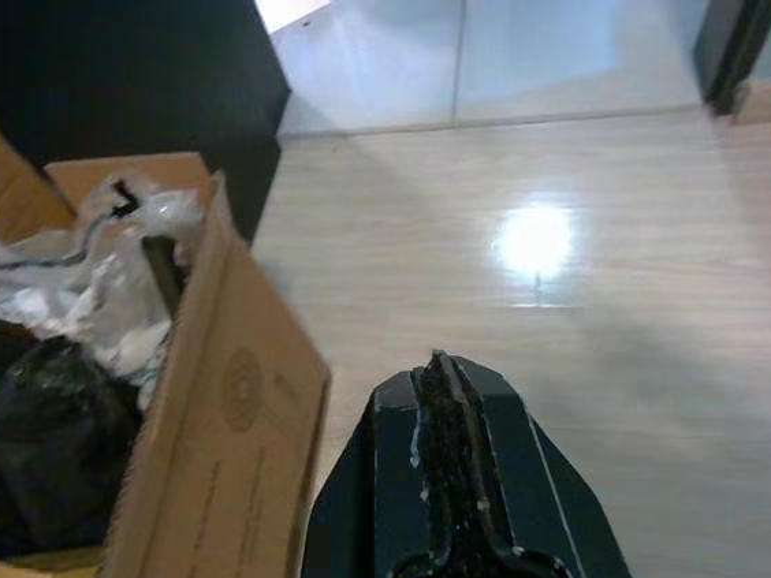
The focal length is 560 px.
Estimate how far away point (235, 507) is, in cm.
51.5
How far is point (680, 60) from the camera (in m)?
0.95
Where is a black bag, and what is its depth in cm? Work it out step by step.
Location: (52, 436)
Edge pixels: (27, 526), (83, 353)
Span in pixels = sqrt((83 - 27)^2 + (526 - 353)^2) = 182 px
Real span: about 13.9 cm
Depth = focal length * real span / span in pixels = 560 * 13.9 / 182 = 42.8 cm
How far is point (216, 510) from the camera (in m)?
0.48
